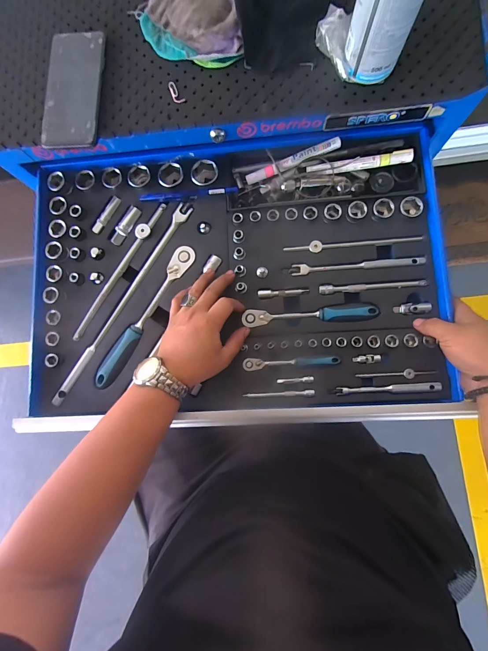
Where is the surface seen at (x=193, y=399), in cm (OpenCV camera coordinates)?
(-7.1, 10.4, 42.3)

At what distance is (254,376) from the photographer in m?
0.421

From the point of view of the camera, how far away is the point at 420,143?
430 millimetres

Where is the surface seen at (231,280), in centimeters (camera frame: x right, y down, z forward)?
(-1.8, -6.4, 43.1)

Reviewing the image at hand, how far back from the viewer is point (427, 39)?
1.227 feet

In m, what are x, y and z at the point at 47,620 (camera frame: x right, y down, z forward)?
(-0.175, 0.264, 0.268)

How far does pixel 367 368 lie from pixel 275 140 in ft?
1.130

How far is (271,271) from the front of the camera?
440 mm

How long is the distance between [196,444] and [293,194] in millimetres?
400

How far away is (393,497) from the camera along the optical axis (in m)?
0.398

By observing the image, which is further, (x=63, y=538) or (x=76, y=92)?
(x=76, y=92)

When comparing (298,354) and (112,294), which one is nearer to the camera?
(298,354)

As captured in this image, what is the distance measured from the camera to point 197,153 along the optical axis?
1.490 feet

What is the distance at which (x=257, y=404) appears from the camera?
415 millimetres

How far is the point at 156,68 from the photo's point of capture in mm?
399

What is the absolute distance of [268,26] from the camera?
1.222 ft

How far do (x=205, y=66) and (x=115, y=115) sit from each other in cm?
13.3

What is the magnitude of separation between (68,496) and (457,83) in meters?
0.636

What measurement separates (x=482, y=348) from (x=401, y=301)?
0.117m

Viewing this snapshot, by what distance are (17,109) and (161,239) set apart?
25.1 cm

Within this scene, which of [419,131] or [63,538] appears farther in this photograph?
[419,131]
